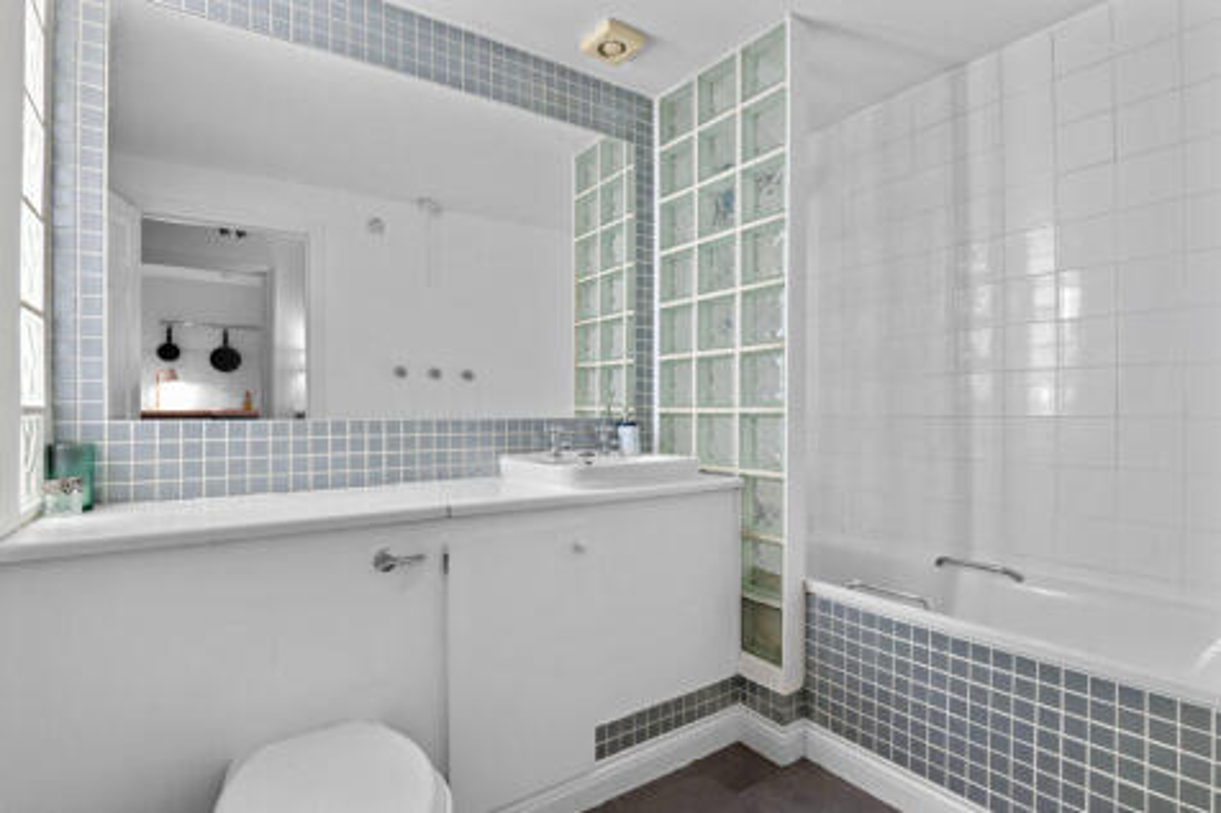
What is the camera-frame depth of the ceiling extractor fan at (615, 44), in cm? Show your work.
Opposite edges: (590, 31), (639, 53)
Real size across the line of sight ≈ 17.8 cm
Apparent size = √((639 - 590)² + (53 - 31)²) = 54 px
Focal length ≈ 580 px
Distance from the camera = focal length · real size / apparent size = 580 · 17.8 / 54 = 191.2 cm
